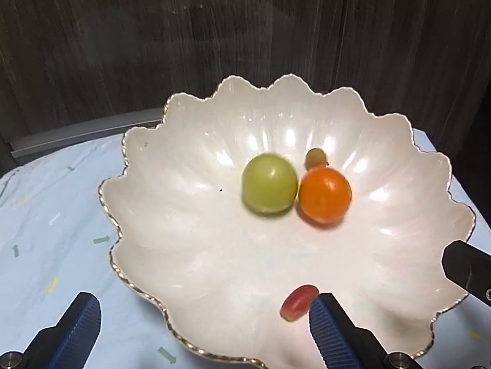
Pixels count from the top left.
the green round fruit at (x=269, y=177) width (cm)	4.6
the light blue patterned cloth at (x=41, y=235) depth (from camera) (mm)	273
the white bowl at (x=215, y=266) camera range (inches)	9.5
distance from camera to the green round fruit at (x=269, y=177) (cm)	24.4
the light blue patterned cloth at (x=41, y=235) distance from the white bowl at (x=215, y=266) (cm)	16.8
